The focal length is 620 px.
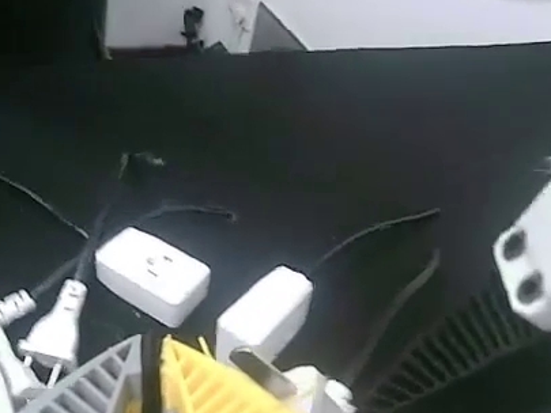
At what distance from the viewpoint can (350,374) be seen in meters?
0.277

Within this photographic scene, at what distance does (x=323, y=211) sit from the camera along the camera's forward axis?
361 millimetres

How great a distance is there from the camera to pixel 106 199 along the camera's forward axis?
13.13 inches

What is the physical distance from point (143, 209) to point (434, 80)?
0.275 m

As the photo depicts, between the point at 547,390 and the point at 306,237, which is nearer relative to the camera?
the point at 547,390

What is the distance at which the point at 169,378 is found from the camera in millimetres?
106

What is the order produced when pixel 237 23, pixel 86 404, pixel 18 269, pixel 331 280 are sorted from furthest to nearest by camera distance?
1. pixel 237 23
2. pixel 331 280
3. pixel 18 269
4. pixel 86 404

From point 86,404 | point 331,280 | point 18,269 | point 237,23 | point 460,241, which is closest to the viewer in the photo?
point 86,404

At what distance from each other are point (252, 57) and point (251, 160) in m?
0.128

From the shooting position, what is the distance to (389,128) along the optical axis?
440 mm

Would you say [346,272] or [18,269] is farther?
[346,272]

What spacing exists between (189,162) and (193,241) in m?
0.067

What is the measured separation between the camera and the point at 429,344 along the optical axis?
127 millimetres

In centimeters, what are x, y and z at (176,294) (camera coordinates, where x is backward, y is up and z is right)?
(-27.1, -3.9, -4.4)

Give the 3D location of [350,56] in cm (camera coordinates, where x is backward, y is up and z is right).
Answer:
(-50.7, 11.9, 5.8)

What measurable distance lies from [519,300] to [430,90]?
40.8cm

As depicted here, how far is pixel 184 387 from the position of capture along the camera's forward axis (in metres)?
0.102

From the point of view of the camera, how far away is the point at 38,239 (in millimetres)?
301

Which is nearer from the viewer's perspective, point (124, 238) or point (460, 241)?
point (124, 238)

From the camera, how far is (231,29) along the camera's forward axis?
1.262 meters

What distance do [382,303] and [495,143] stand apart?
18.7cm

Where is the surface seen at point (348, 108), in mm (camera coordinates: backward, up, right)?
(-450, 69, 51)

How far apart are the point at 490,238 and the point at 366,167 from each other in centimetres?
8.4
